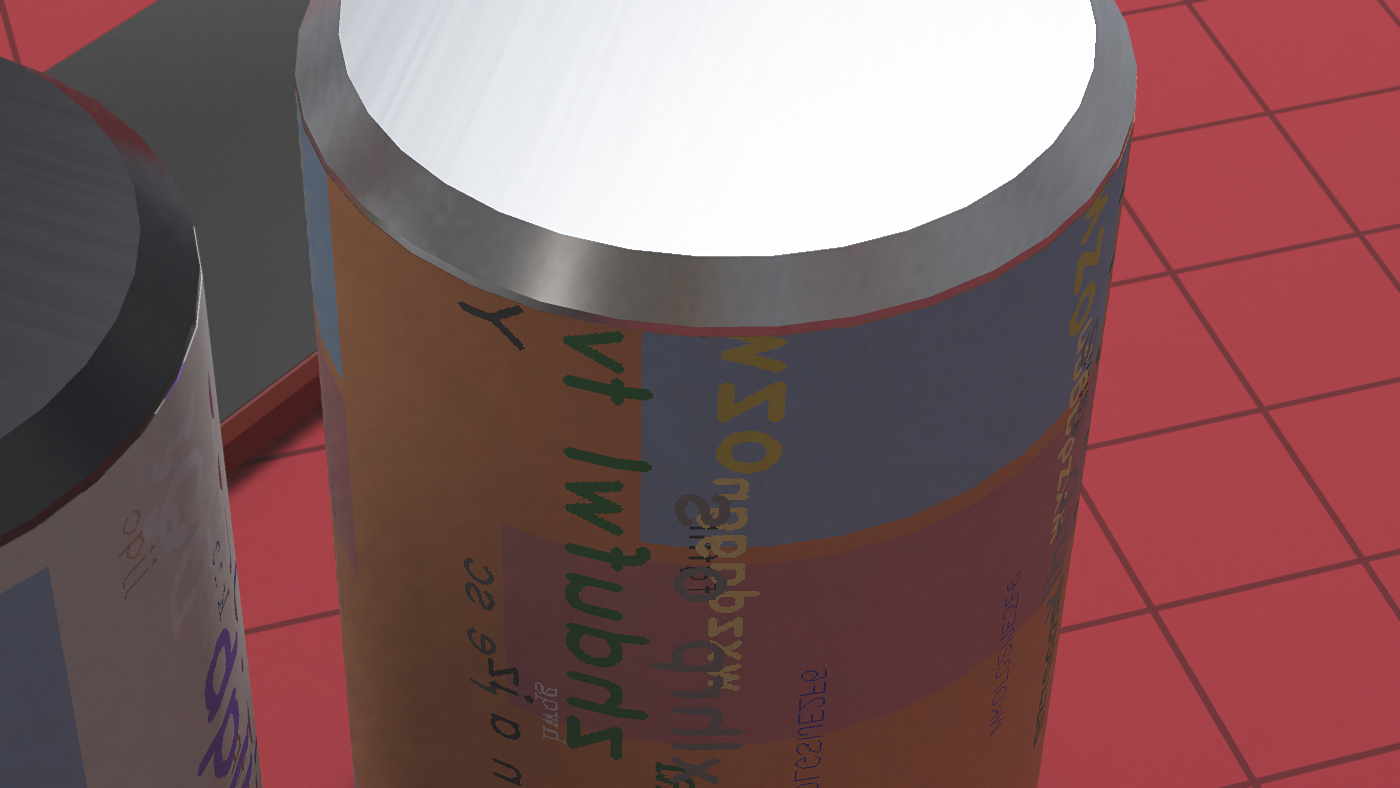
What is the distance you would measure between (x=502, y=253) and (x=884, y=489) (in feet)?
0.13

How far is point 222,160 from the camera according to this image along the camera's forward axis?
41.6 cm

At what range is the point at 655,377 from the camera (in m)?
0.25

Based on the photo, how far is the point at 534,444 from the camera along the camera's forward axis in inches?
10.23

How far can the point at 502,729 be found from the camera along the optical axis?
0.29m

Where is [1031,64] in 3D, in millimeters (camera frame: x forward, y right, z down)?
(266, 28, -28)

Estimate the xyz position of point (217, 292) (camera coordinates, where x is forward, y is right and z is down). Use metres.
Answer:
(0.397, -0.062, -0.013)

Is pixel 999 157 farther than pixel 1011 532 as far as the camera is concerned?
No

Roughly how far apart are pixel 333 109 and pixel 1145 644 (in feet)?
0.47

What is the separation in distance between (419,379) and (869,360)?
3.9cm

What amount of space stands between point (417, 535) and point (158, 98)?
16.5cm

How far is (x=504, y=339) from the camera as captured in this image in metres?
0.25

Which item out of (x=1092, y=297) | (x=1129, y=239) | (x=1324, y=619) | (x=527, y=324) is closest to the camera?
(x=527, y=324)

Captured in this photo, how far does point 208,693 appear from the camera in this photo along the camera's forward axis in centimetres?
24.6

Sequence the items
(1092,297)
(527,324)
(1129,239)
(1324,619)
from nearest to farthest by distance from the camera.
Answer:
(527,324)
(1092,297)
(1324,619)
(1129,239)

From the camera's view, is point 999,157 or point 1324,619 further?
point 1324,619

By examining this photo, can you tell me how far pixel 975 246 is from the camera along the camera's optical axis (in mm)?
252

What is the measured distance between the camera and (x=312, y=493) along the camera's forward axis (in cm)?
38.2

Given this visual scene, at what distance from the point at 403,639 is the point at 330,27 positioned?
0.06 m

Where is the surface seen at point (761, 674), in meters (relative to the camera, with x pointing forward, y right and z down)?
(0.275, 0.005, 0.025)

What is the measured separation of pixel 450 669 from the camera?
0.29 metres

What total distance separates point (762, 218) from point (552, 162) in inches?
0.73

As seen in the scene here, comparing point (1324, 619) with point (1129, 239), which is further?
point (1129, 239)
